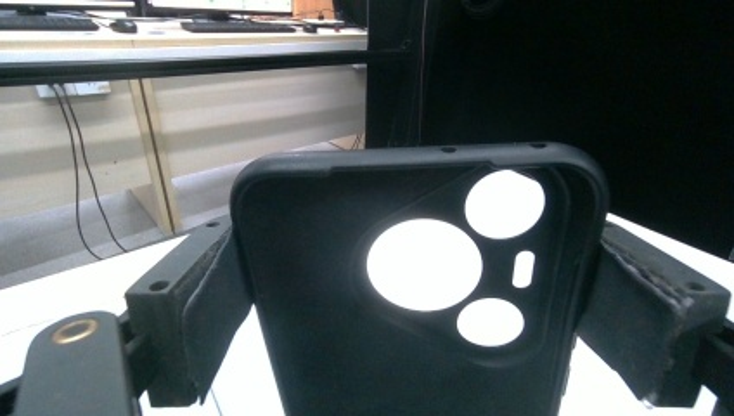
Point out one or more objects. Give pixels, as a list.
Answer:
- black phone case [407,293]

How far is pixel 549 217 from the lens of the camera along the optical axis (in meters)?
0.08

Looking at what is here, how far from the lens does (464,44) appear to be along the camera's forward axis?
1.54 metres

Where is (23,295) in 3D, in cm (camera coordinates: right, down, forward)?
(-33.0, 8.4, 35.8)

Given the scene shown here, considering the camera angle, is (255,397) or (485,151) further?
(255,397)

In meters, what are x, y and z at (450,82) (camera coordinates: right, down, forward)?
(0.354, -0.534, 1.593)

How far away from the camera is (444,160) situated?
0.248ft

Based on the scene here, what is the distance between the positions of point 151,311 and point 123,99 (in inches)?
56.15

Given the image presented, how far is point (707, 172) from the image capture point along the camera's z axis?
106.3 centimetres

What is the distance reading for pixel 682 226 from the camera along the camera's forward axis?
114.3 cm

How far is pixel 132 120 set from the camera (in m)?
1.25

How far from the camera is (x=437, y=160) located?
0.08 meters

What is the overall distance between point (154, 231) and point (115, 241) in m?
0.14

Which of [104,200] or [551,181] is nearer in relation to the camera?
[551,181]

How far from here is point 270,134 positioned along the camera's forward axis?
65.58 inches

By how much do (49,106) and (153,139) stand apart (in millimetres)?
299

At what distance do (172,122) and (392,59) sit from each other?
0.84 meters

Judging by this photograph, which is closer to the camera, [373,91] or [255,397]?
[255,397]
